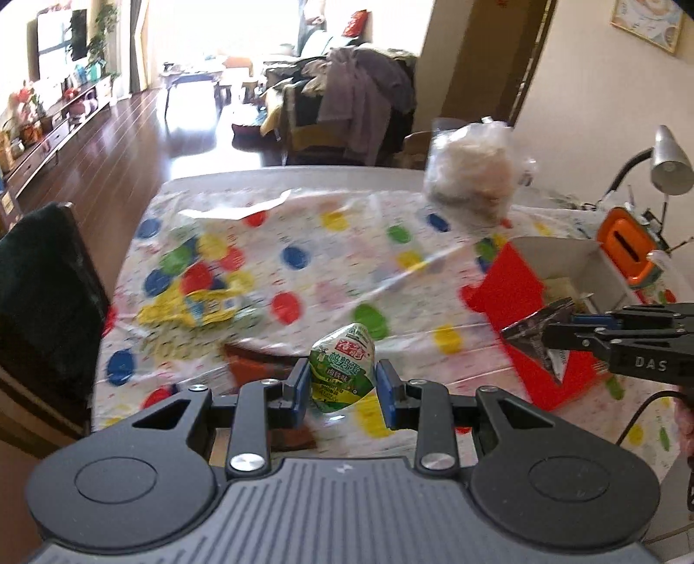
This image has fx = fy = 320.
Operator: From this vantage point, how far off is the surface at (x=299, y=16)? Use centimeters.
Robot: 320
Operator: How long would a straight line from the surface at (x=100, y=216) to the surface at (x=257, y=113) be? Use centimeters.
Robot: 164
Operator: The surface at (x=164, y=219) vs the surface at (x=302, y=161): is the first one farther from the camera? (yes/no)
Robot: No.
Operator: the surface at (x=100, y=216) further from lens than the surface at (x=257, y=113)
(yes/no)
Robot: No.
